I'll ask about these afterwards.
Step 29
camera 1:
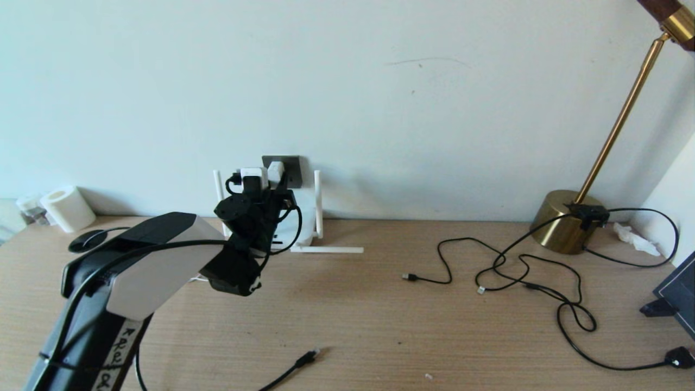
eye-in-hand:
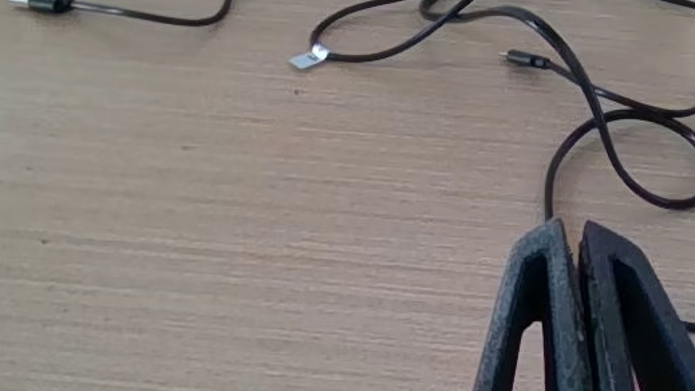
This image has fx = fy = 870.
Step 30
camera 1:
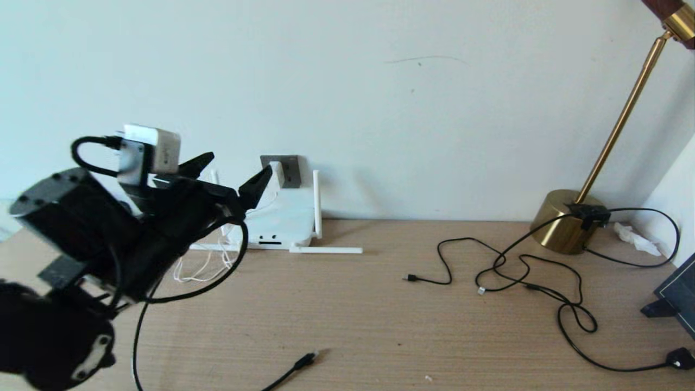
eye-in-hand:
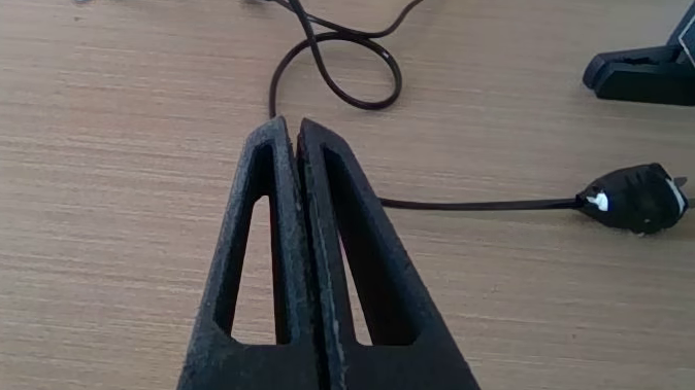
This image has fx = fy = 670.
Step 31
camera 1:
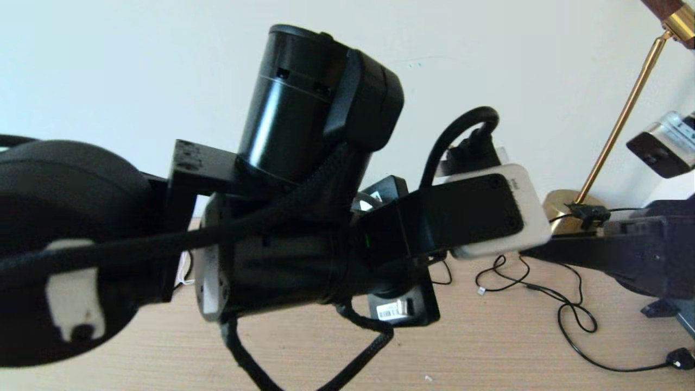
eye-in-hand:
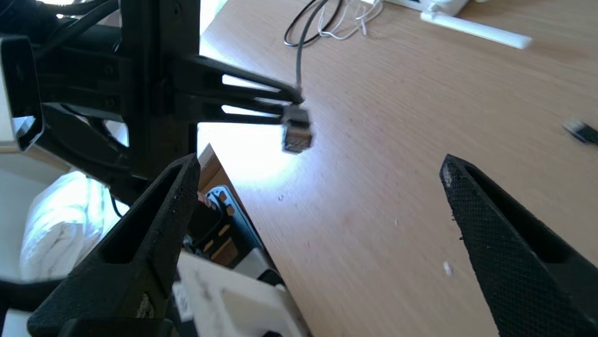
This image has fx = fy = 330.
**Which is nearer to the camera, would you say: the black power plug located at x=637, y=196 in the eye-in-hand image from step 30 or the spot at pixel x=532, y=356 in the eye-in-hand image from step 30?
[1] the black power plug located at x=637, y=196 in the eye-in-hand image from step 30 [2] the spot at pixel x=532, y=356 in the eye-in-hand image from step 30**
[2]

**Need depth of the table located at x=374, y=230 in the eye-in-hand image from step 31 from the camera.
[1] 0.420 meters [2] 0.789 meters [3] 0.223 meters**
[1]

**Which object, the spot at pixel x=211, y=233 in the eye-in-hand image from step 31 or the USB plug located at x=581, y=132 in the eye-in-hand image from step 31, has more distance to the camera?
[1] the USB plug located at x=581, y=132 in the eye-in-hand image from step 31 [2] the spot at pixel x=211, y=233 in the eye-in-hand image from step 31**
[2]

